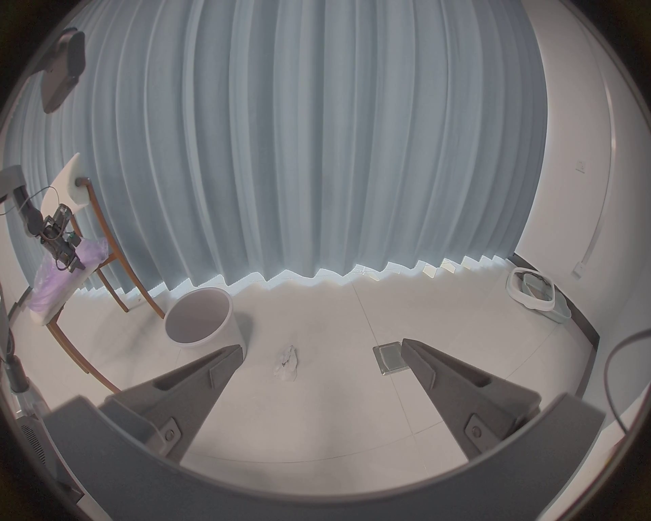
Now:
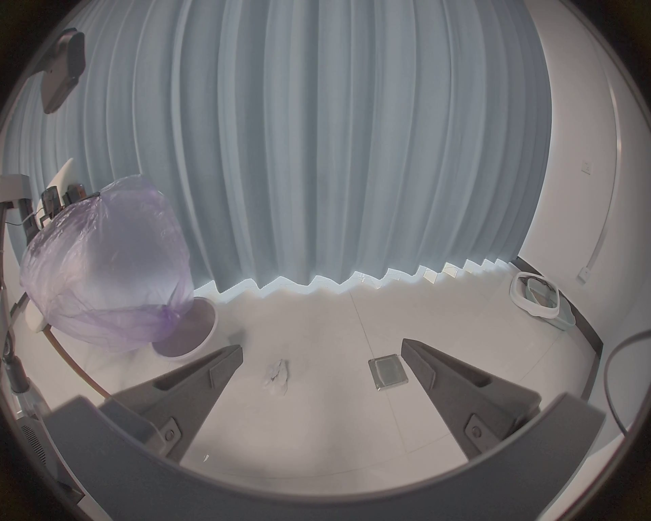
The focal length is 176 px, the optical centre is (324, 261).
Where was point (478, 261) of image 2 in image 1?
[475, 257]
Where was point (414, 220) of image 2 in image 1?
[413, 216]
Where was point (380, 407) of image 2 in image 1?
[385, 390]
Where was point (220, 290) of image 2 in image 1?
[228, 283]
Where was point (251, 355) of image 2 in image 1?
[260, 345]
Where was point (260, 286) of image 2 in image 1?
[267, 279]
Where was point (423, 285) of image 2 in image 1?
[422, 279]
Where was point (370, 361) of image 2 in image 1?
[375, 348]
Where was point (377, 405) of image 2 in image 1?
[382, 389]
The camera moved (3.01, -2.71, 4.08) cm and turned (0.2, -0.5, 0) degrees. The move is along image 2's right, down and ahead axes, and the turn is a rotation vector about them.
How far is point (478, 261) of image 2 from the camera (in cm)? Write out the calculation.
In image 1: (475, 257)
Lens distortion: too large to triangulate
Depth: about 92.7 cm
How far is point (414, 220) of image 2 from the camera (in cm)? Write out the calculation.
In image 1: (413, 216)
Lens distortion: too large to triangulate
Depth: about 73.4 cm
